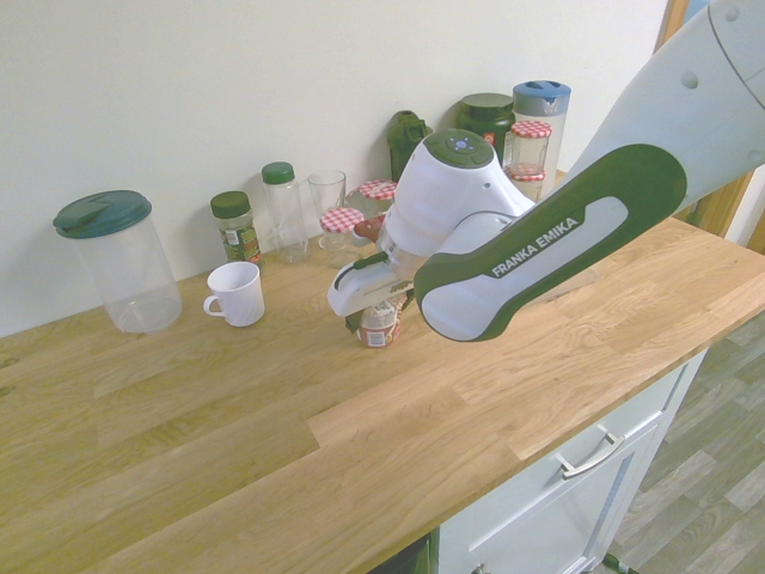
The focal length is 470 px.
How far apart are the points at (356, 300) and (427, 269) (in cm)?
17.3
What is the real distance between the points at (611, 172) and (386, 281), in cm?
33.3
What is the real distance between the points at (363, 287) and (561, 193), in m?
0.284
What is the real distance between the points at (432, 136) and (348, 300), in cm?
21.8
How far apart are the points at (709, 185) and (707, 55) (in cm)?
8.1
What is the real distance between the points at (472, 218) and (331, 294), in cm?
21.0
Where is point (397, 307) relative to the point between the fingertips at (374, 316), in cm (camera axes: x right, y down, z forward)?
3.6, -1.3, 1.4
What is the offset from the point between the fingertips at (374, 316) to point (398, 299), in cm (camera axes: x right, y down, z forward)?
3.8, -2.6, 0.2
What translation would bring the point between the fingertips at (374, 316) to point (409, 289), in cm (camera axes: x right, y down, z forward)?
5.3, -4.2, -3.3
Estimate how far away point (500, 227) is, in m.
0.461
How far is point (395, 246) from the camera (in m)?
0.547
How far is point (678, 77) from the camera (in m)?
0.299
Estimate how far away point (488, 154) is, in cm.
46.1
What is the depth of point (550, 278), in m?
0.374
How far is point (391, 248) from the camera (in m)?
0.553
